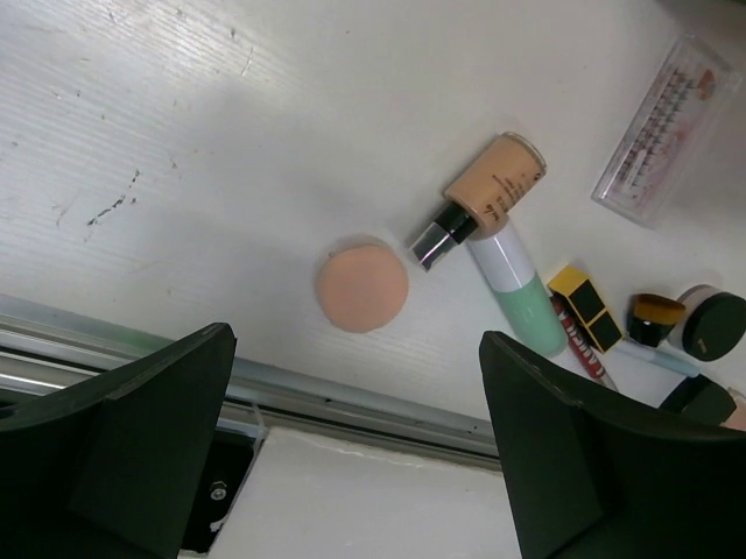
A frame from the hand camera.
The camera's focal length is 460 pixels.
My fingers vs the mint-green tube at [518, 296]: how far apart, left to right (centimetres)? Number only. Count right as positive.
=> 10.2
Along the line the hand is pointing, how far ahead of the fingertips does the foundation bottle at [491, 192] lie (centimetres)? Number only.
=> 12.7
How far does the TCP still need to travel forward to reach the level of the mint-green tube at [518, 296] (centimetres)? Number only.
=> 10.6
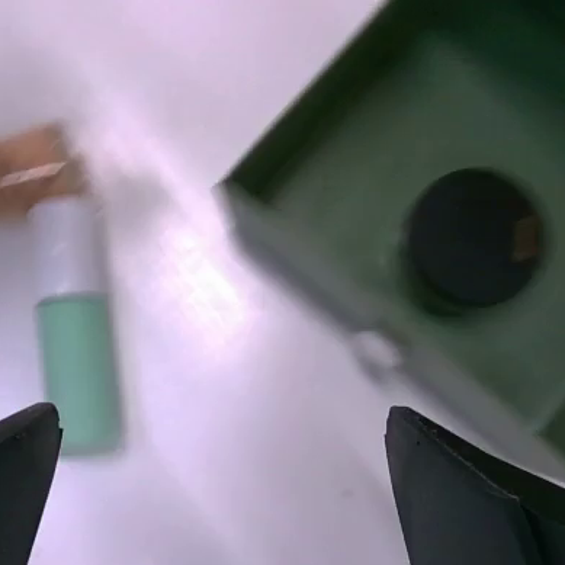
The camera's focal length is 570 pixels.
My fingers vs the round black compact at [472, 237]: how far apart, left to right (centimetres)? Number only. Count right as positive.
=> 10.3
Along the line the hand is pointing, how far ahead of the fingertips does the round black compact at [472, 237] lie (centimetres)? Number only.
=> 11.1
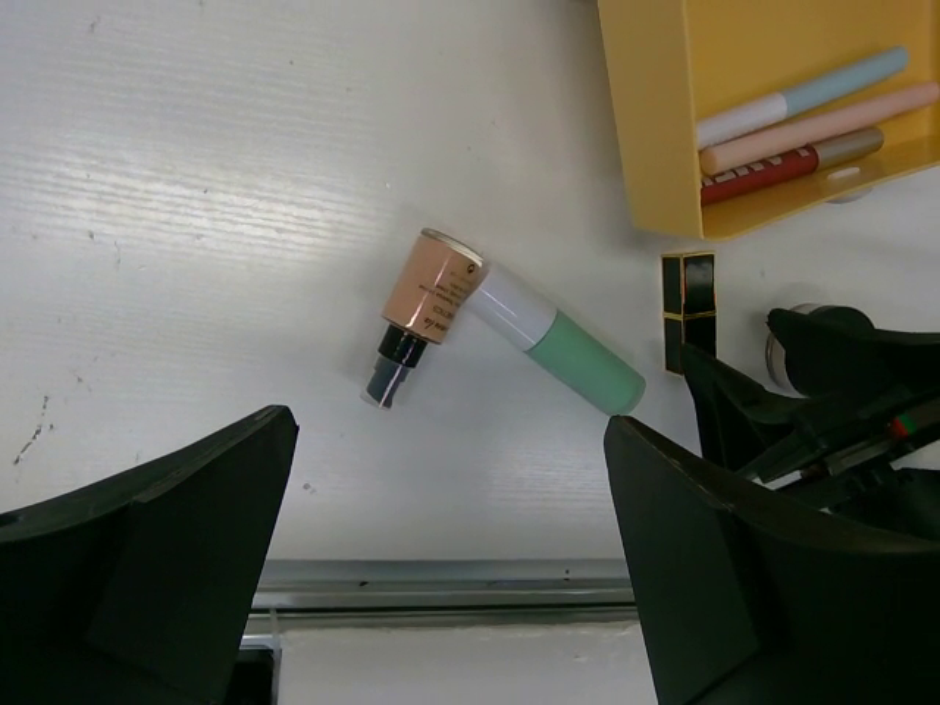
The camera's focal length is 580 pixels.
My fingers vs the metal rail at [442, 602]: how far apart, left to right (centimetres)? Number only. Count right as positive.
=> -1.2
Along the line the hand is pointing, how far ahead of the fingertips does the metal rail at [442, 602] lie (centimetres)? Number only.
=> 3.1
